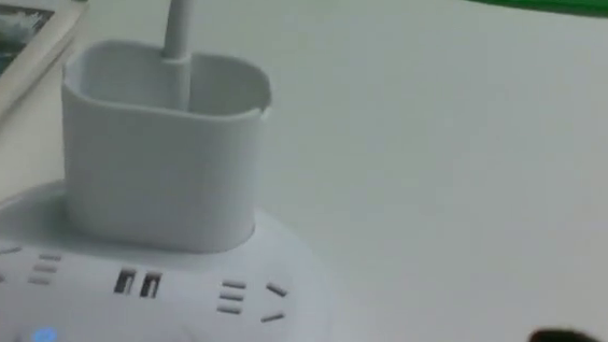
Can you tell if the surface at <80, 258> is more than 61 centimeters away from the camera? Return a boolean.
false
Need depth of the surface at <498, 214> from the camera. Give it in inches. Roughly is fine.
17 inches
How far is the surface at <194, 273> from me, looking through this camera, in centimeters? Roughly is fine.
32 centimeters
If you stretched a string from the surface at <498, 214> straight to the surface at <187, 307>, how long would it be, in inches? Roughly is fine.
7 inches
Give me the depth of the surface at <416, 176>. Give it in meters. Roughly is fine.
0.45 meters
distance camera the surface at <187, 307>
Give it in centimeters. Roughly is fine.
31 centimeters
